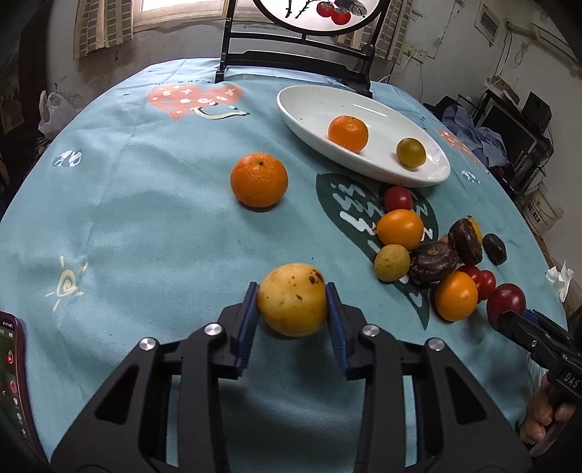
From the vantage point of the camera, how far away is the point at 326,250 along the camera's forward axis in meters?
0.162

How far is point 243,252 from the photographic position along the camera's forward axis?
5.78 inches

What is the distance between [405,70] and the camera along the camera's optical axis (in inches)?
36.76

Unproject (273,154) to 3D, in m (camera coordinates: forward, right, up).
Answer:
(0.214, -0.018, 0.076)

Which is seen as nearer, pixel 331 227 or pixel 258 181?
pixel 258 181

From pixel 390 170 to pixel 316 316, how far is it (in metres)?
0.148

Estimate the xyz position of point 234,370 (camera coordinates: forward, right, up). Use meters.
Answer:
(0.065, -0.020, -0.049)

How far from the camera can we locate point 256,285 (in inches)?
4.57

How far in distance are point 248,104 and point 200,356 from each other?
323mm

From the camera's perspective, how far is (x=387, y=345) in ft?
0.217

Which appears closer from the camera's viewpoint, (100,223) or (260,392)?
(260,392)

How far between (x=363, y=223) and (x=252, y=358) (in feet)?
0.447

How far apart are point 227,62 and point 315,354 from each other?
0.544 meters

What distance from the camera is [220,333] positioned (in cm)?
7.6

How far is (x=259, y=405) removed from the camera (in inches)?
3.40

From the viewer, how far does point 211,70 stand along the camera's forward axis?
0.417 meters

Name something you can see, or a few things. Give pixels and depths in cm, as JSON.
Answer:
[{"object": "yellow fruit", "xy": [292, 299], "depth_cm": 10.1}, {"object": "counter", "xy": [146, 218], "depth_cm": 14.4}]

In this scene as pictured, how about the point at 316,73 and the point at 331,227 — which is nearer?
the point at 331,227
